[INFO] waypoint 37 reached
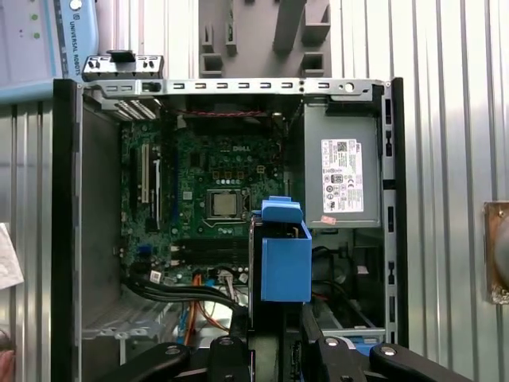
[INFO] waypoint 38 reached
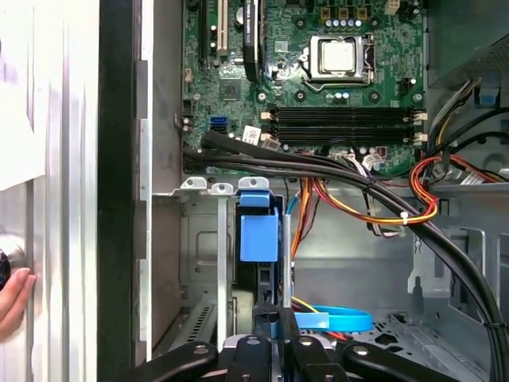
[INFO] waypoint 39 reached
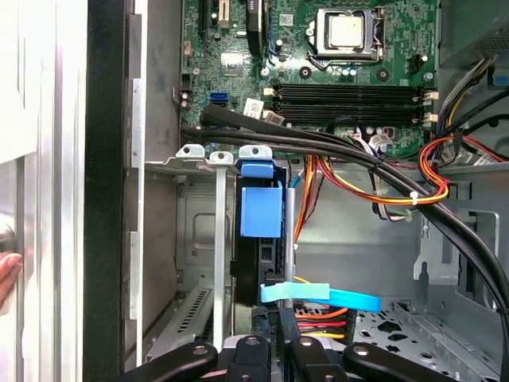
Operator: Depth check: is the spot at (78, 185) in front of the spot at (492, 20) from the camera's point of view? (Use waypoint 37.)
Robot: Yes
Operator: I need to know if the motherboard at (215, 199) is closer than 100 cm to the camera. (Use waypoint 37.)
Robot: Yes
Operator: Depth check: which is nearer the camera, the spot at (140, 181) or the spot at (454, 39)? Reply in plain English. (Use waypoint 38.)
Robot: Comparing the spot at (140, 181) with the spot at (454, 39), the nearer to the camera is the spot at (140, 181).
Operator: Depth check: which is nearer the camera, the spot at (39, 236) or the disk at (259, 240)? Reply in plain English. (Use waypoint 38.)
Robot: Of the disk at (259, 240) and the spot at (39, 236), the one nearer the lens is the disk at (259, 240).
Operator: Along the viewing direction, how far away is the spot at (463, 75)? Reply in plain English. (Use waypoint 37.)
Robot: From where the picture was taken, the spot at (463, 75) is about 50.0 cm away.
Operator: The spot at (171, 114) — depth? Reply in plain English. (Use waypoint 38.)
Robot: Looking through the camera, the spot at (171, 114) is about 29.3 cm away.
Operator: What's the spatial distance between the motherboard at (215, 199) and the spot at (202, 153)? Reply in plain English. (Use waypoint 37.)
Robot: distance from the motherboard at (215, 199) to the spot at (202, 153) is roughly 7.1 cm
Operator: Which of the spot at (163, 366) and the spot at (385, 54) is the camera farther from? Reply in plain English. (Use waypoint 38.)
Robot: From the camera's viewpoint, the farther of the spot at (163, 366) and the spot at (385, 54) is the spot at (385, 54).
